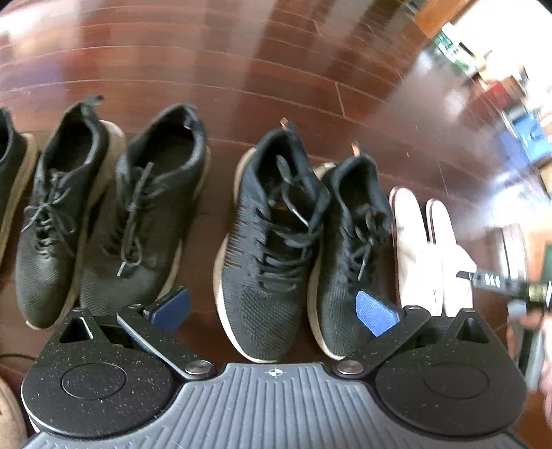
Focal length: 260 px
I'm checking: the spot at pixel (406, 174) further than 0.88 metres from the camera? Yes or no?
No.
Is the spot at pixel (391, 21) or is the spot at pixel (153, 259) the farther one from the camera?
The spot at pixel (391, 21).
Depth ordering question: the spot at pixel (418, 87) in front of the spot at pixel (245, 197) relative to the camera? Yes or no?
No.
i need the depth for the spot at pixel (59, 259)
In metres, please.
0.199 metres.
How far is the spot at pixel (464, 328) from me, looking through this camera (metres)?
0.074 metres.
